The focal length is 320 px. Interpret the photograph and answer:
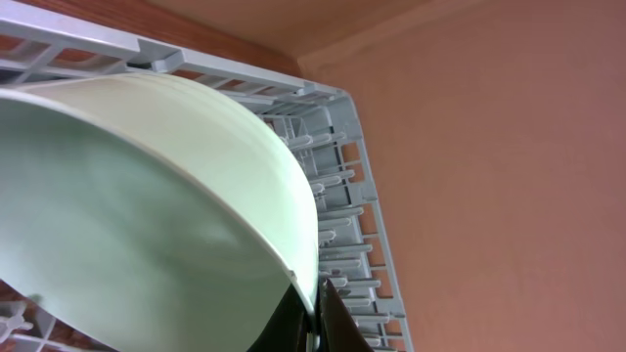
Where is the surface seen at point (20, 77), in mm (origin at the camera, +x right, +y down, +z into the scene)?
(-146, -49, 159)

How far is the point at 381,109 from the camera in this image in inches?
19.73

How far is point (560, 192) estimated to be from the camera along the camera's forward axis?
0.424 metres

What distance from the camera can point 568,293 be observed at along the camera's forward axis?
1.423 feet

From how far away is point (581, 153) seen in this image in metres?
0.411

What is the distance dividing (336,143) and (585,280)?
38.5 cm

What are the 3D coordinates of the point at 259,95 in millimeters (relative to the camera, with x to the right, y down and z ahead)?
(-50, -79, 315)

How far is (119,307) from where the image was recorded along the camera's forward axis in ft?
0.460

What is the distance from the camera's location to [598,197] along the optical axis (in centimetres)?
41.0

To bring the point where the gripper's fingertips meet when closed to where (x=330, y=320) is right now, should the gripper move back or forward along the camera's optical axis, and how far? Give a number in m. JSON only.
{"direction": "back", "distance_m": 0.029}

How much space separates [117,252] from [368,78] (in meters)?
0.446

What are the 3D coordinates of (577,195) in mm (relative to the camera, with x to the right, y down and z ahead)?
(355, 27, 417)

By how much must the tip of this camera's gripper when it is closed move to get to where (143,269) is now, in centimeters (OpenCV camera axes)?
(-7.8, 1.0, 5.4)

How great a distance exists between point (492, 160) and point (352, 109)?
0.213 meters

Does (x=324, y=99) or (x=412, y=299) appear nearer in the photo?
(x=324, y=99)

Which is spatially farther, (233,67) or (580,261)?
(580,261)

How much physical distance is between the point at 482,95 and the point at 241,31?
0.344m

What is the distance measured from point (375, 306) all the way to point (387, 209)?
0.492ft

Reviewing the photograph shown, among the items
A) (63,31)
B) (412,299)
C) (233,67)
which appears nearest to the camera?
(63,31)

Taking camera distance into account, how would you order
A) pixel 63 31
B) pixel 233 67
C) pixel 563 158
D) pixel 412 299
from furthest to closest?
pixel 412 299 → pixel 563 158 → pixel 233 67 → pixel 63 31

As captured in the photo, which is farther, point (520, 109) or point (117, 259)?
point (520, 109)

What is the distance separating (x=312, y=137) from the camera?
1.505 feet

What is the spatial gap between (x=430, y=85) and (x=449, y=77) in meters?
0.027

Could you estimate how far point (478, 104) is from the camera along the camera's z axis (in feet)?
1.472

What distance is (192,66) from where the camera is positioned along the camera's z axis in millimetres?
204

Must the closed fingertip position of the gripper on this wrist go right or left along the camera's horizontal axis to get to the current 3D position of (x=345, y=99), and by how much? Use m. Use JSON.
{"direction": "right", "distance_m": 0.051}

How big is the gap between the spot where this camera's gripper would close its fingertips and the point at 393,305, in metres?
0.438
